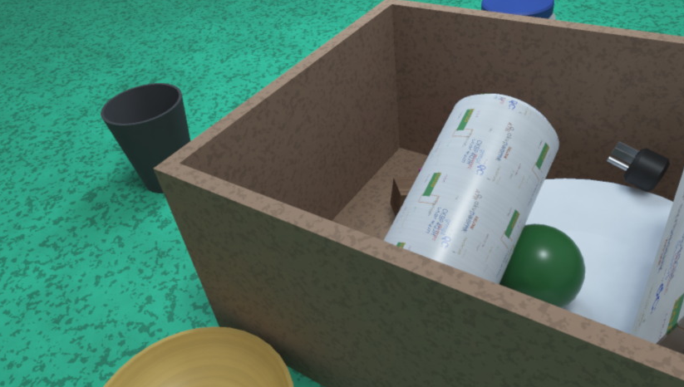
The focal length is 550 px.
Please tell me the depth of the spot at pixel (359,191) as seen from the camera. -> 578 mm, roughly.
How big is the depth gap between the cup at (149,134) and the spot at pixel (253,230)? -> The cup at (149,134) sits 227 mm further back.
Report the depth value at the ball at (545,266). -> Roughly 345 mm from the viewpoint.
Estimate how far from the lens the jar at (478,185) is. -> Roughly 324 mm.
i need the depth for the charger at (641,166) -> Roughly 424 mm.
